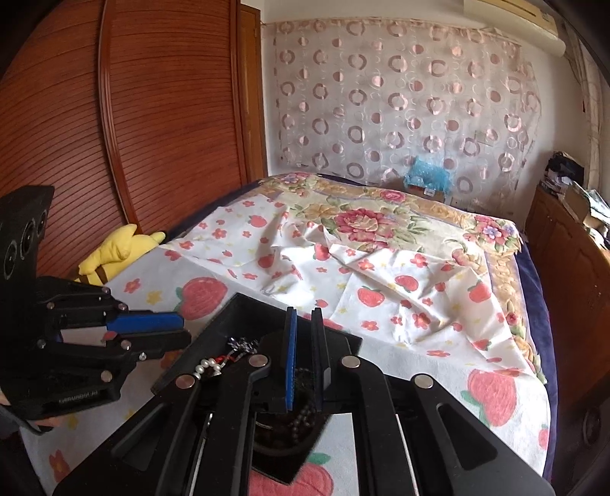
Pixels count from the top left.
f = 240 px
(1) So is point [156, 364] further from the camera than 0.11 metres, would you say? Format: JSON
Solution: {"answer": true}
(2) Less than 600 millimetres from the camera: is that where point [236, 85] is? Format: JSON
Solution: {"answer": false}
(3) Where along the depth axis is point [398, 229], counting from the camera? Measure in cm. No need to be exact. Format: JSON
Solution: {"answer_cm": 93}
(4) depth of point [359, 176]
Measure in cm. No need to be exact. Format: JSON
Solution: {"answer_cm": 189}
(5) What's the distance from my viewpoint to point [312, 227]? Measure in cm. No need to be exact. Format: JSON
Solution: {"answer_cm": 90}
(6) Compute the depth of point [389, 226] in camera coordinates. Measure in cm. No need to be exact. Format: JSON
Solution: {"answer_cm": 95}
